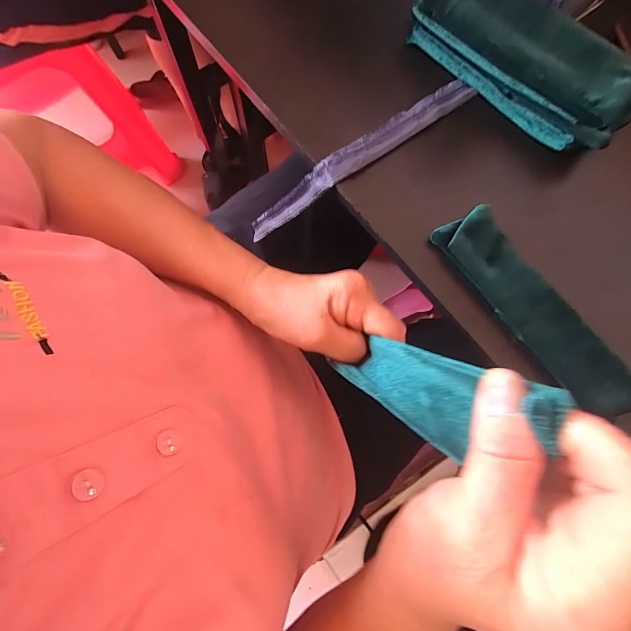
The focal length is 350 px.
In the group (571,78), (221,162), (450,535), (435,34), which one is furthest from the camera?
(221,162)

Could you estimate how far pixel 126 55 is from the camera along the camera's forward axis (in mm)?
1195

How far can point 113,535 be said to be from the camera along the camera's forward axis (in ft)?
0.483

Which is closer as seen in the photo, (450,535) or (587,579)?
(587,579)

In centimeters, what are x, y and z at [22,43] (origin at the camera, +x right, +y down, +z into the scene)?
(-49.0, -45.2, 56.6)

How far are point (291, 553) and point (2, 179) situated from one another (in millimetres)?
290

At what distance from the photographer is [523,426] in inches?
5.35

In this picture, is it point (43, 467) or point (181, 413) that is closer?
point (43, 467)

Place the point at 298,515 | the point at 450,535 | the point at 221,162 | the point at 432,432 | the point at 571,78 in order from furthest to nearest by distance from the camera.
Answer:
the point at 221,162 > the point at 571,78 > the point at 298,515 > the point at 432,432 > the point at 450,535

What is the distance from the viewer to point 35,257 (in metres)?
0.178

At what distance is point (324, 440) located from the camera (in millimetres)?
337

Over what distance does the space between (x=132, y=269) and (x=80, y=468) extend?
0.128 meters

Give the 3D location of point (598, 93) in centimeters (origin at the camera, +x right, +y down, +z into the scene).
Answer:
(20.2, -15.9, 25.9)

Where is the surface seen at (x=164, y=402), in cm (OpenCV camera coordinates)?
(-8.2, 4.7, 18.6)

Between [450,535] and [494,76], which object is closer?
[450,535]

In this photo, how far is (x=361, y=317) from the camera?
246mm

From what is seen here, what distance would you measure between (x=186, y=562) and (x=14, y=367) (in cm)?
11.6

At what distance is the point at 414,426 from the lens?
18.9cm

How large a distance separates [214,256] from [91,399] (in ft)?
0.471

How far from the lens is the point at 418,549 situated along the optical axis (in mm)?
143

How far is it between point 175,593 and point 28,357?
0.403ft

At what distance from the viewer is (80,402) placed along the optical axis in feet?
0.514

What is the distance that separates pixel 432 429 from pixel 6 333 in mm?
204
